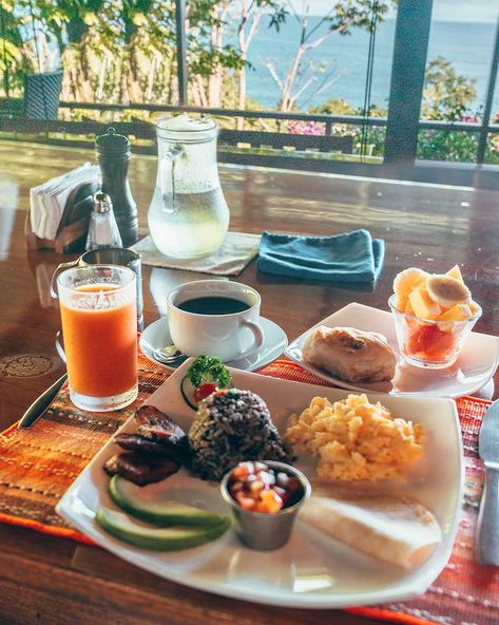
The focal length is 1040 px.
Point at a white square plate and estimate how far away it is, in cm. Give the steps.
Position in the image: (307, 548)
Edge pixels: (66, 519), (459, 507)
Size in the image = √((459 - 66)² + (519 - 507)²) = 393 px
Physical size ≈ 27.8 cm
Distance = focal length · physical size / size in the image = 1040 · 27.8 / 393 = 73.6 cm
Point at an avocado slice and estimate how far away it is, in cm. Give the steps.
Position in the image: (157, 534)
Edge pixels: (97, 524), (224, 533)
Size in the image = √((224 - 97)² + (533 - 524)²) = 127 px
Physical size ≈ 9.0 cm
Distance = focal length · physical size / size in the image = 1040 · 9.0 / 127 = 73.7 cm
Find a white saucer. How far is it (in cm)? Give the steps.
Position in the image: (247, 363)
Edge pixels: (139, 340), (285, 347)
Size in the image = √((285 - 139)² + (347 - 340)²) = 146 px
Physical size ≈ 14.4 cm
Distance = focal length · physical size / size in the image = 1040 · 14.4 / 146 = 102.6 cm
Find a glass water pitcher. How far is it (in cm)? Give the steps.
Position in the image: (188, 190)
Edge pixels: (187, 115), (189, 258)
Size in the image = √((189 - 187)² + (258 - 115)²) = 143 px
Physical size ≈ 17.2 cm
Distance = focal length · physical size / size in the image = 1040 · 17.2 / 143 = 125.1 cm
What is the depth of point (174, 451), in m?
0.818
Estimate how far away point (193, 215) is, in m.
1.264
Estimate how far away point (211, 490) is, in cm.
80.1
